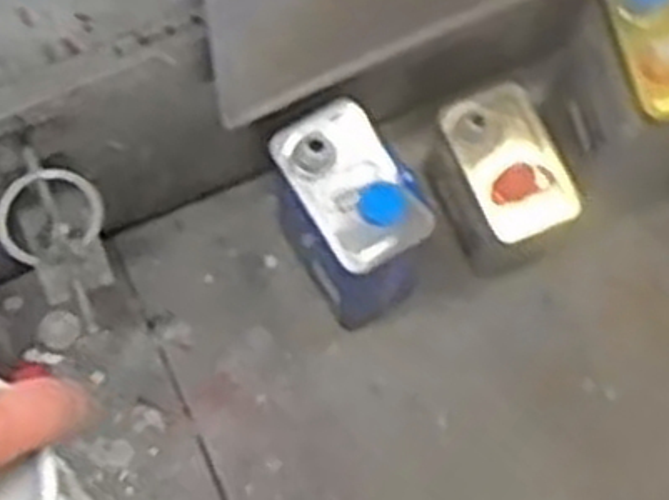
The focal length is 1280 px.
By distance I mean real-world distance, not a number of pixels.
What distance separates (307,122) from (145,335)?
15.07 inches

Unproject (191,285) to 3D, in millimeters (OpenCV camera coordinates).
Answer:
(-176, 44, 1566)

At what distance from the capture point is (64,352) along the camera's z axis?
1535mm

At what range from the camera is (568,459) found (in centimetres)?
150.2

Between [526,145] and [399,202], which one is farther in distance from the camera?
[526,145]

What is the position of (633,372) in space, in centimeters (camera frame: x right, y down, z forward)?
(35.2, 14.4, 153.5)

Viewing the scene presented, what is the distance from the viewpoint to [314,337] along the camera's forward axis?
60.82 inches

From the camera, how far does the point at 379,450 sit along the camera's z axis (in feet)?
4.963

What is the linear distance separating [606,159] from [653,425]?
31.8cm

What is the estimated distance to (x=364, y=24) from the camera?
1.220 metres

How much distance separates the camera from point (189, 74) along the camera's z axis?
124.5 cm

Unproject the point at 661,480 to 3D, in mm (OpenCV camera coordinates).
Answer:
(376, 266, 1503)

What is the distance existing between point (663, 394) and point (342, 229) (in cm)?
48.0

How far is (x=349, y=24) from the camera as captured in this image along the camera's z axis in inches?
47.45

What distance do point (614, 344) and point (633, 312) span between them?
0.044m

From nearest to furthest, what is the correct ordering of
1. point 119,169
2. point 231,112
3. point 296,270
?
point 231,112, point 119,169, point 296,270

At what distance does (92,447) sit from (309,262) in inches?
13.42

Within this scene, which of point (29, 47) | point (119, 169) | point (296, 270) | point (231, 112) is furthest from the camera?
point (296, 270)

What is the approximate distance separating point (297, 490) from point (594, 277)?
0.432 metres

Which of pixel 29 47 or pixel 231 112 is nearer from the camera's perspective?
pixel 29 47

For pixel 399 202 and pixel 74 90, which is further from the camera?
pixel 399 202

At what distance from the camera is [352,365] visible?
1.537 metres

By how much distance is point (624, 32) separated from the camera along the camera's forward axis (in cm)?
137.3
